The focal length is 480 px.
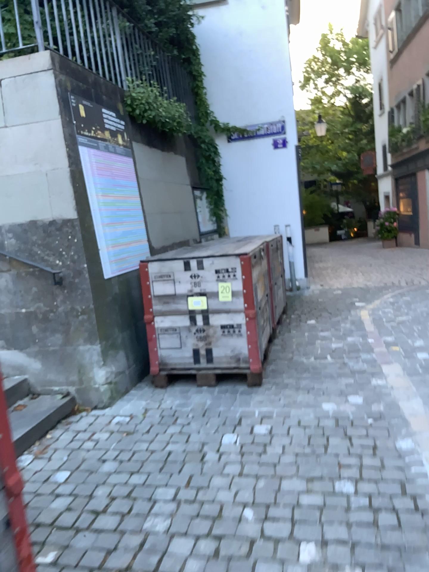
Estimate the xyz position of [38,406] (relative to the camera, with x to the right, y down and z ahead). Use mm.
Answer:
(-1136, 821, 3090)

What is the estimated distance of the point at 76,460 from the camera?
2561 mm

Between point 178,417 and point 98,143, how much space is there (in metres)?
2.08

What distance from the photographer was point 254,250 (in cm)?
352

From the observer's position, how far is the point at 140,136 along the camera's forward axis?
460 cm

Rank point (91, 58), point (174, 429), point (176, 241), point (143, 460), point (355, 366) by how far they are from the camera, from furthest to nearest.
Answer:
point (176, 241)
point (91, 58)
point (355, 366)
point (174, 429)
point (143, 460)

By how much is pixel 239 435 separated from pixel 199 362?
0.86 meters

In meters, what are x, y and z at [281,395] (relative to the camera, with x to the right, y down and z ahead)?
(0.46, 0.77, 3.19)

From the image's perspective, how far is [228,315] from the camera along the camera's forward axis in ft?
11.0

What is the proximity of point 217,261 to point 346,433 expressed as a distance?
4.64ft

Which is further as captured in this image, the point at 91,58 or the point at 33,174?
the point at 91,58

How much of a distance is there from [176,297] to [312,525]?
1870mm

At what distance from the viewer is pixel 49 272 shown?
3.24 metres

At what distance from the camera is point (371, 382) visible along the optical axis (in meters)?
3.28

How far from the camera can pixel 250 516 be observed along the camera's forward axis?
1966 mm

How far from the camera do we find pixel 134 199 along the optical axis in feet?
13.1

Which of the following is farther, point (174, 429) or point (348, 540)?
point (174, 429)

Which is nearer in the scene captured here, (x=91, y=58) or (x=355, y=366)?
(x=355, y=366)

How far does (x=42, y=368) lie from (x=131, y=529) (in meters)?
1.66

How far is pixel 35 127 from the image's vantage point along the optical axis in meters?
3.15

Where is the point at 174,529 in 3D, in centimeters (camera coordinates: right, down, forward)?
(-16, 101, 192)

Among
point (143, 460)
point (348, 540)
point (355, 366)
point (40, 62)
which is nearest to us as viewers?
point (348, 540)

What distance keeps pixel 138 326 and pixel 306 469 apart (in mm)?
1784
